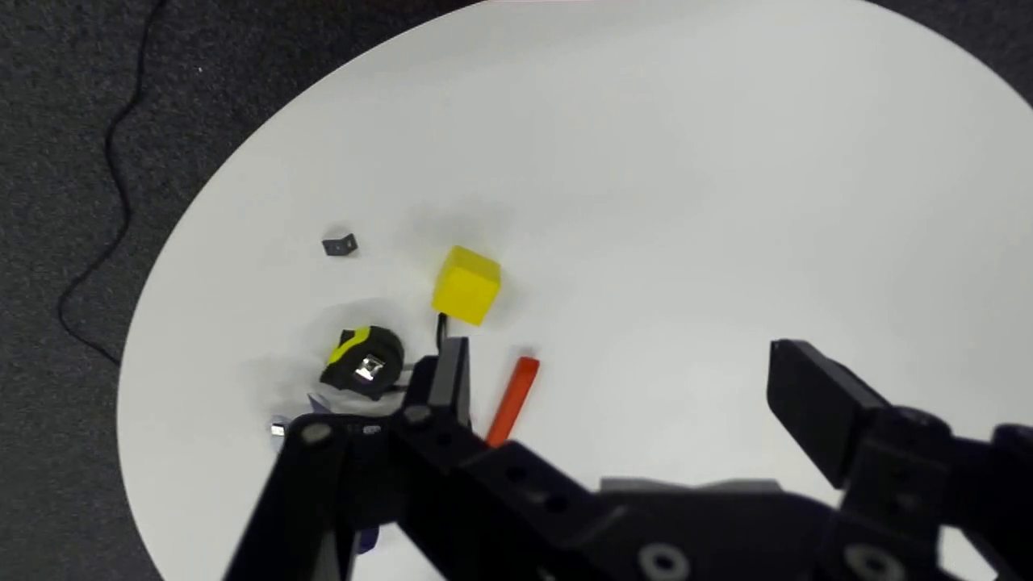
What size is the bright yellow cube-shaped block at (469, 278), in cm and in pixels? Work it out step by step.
Physical span ≈ 6.5 cm
Edge pixels: (453, 316), (480, 255)
Span in the image = √((480 - 453)² + (316 - 255)²) = 67 px
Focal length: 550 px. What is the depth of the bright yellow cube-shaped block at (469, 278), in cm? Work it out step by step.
Distance from the camera = focal length · physical span / span in the image = 550 · 6.5 / 67 = 53.4 cm
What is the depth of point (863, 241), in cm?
56.0
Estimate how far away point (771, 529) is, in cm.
7.9
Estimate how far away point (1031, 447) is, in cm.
9.9
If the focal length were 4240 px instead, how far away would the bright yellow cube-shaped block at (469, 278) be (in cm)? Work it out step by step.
Distance from the camera = focal length · physical span / span in the image = 4240 · 6.5 / 67 = 411.3 cm
